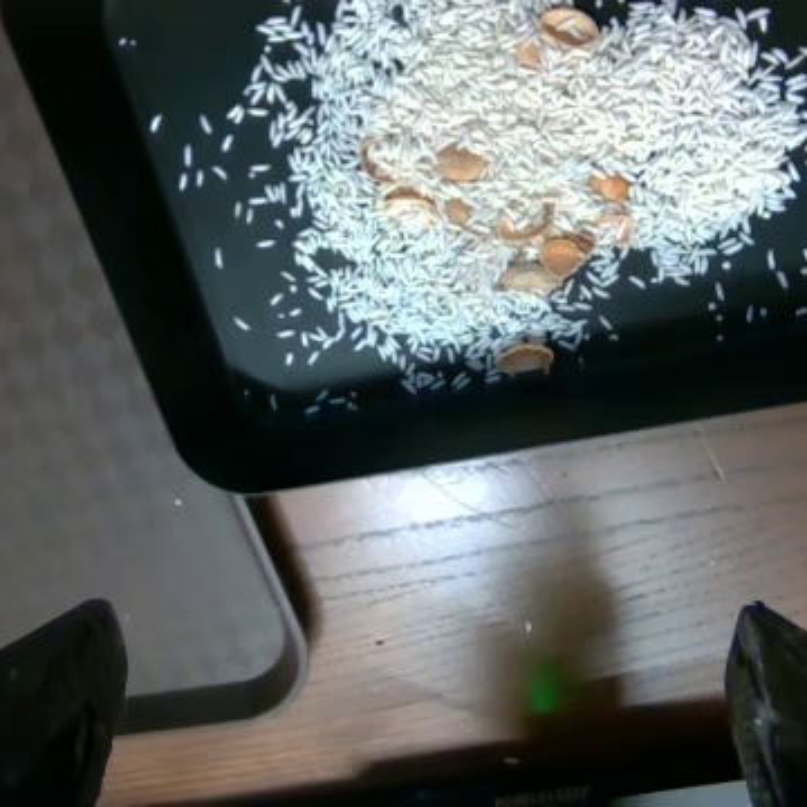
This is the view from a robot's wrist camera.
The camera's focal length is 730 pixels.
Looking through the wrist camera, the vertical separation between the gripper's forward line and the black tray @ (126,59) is 0.075 m up.
